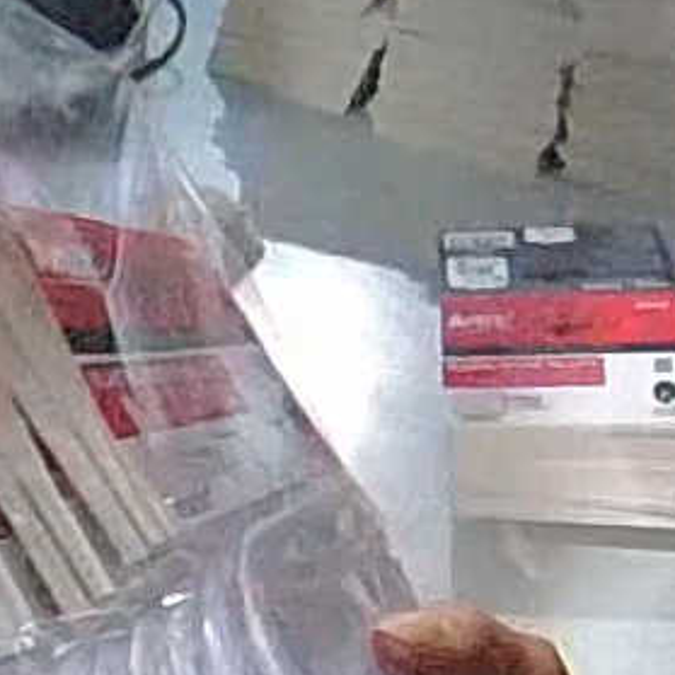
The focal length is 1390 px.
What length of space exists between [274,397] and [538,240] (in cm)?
36.2

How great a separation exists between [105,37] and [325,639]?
0.68 m

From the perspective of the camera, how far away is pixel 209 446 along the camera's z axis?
10.17 inches

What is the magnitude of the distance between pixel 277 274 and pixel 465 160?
0.447 ft

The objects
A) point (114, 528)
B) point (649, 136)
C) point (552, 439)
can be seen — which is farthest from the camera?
point (649, 136)

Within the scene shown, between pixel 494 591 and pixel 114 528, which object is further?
pixel 494 591

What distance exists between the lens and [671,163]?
745mm

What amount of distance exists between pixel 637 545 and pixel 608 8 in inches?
11.31

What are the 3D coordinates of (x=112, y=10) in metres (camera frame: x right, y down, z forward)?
(-0.136, -0.195, 0.873)

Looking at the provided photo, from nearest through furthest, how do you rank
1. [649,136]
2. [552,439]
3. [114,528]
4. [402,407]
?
[114,528]
[552,439]
[402,407]
[649,136]

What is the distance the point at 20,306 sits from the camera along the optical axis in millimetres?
227

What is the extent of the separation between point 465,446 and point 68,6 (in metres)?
0.44

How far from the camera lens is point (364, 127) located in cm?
82.3

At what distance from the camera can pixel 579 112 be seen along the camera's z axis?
2.473 ft

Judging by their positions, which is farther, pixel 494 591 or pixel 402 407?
pixel 402 407

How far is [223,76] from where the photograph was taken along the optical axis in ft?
2.81

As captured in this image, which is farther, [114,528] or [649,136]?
[649,136]

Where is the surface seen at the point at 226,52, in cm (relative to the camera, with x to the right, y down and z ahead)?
(-6.6, -16.7, 85.3)

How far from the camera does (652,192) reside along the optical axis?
0.75m

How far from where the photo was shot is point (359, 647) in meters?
0.25

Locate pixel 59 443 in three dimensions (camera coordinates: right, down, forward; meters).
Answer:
(-0.046, 0.018, 0.230)

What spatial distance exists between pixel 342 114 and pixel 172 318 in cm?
56.9

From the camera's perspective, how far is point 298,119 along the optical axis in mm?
838
